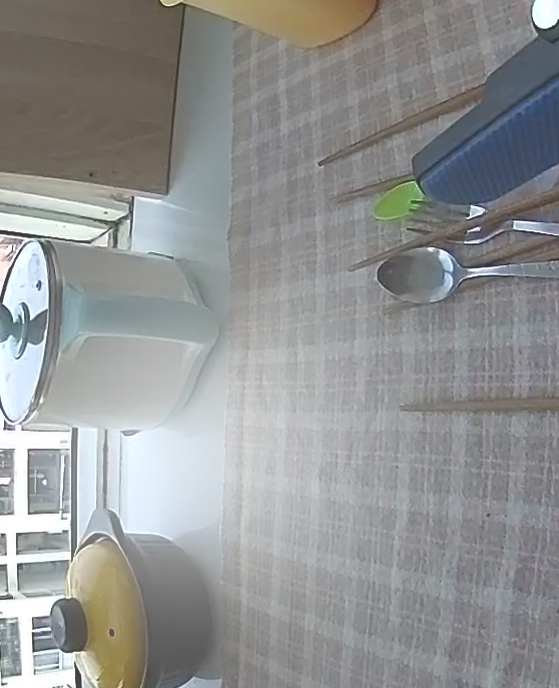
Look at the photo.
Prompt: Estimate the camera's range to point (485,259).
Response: 34.3 cm.

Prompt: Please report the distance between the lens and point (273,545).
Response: 45.2 cm.

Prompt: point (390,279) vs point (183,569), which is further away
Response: Point (183,569).

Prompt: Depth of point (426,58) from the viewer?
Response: 39.5 cm.

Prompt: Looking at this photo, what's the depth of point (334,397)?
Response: 42.7 cm.

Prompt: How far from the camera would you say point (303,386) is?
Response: 45.1 cm.

